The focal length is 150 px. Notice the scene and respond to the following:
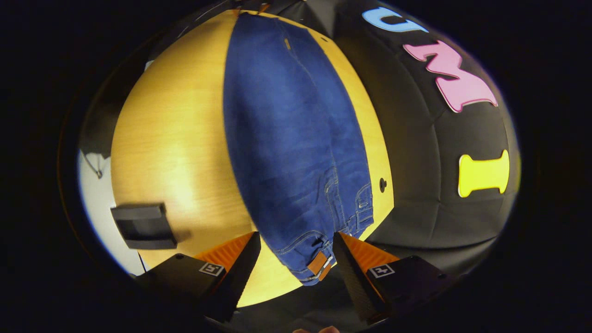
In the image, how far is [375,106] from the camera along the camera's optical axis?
1.673 feet

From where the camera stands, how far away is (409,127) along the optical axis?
0.409 meters

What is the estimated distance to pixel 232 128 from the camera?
6.23 inches

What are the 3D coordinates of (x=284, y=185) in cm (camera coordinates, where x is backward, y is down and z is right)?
(-18.7, 2.2, -1.6)

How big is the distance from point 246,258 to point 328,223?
156mm

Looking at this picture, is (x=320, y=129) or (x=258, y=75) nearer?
(x=258, y=75)

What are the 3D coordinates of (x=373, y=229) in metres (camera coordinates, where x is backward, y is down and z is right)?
(-0.351, 0.192, 0.217)

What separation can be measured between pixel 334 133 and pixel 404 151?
0.372 meters

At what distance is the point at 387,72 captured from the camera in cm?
39.2

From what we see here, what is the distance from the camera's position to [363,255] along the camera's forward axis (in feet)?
0.283

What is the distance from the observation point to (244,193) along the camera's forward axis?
0.159 metres

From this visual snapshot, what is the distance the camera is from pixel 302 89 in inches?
9.42

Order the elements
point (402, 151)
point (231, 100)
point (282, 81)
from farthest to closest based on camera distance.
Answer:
1. point (402, 151)
2. point (282, 81)
3. point (231, 100)

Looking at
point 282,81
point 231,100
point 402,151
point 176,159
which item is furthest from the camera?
point 402,151

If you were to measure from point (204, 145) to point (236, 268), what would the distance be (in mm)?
140

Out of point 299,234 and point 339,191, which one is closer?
point 299,234

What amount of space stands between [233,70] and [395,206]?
0.708m

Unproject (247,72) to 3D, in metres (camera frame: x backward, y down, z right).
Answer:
(-0.173, -0.172, -0.077)

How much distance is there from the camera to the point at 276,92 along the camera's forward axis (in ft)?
0.661

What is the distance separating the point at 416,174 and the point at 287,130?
0.507m

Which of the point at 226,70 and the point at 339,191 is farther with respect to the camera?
the point at 339,191

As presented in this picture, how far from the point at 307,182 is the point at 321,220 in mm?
69

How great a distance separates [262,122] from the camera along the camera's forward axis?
183 millimetres
